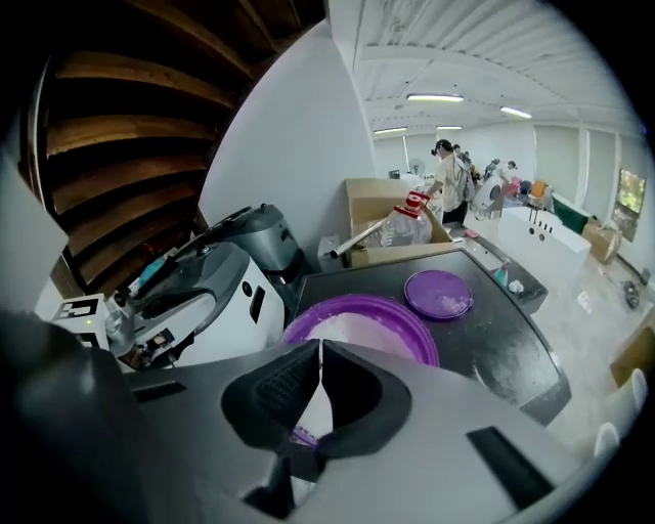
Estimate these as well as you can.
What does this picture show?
A wide fisheye view from above a black gripper shows purple round containers on a dark table, with grey and white machines to the left and people working in a bright white room behind.
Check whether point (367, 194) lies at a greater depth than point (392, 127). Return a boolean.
false
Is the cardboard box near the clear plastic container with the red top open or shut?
The cardboard box is open.
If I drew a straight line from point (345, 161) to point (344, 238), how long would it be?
26.8 inches
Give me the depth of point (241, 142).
37.7 inches
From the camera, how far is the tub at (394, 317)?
6.4 inches
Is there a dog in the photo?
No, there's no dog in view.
